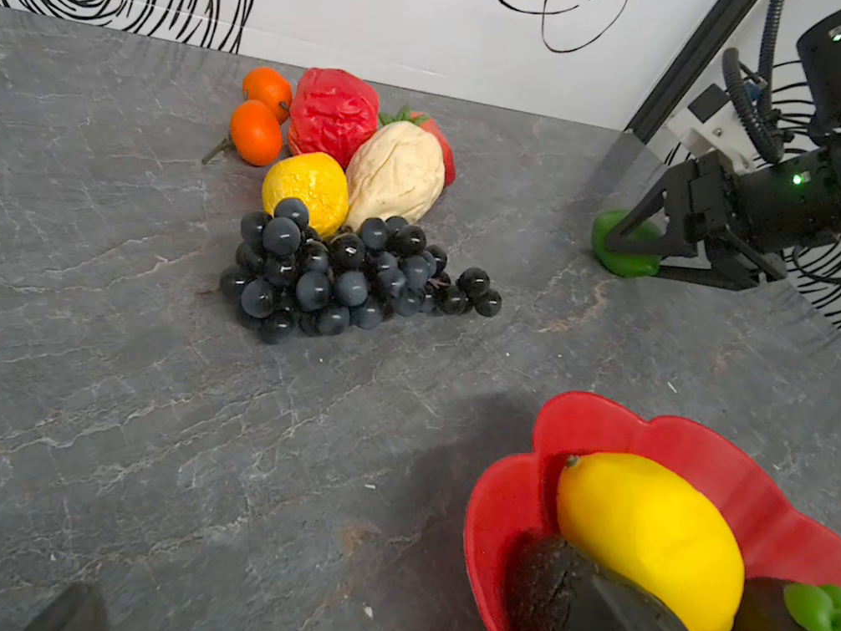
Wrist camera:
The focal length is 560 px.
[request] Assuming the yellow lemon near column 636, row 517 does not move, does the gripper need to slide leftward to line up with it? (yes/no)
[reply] no
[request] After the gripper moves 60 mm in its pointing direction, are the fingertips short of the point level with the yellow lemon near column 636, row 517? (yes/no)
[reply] yes
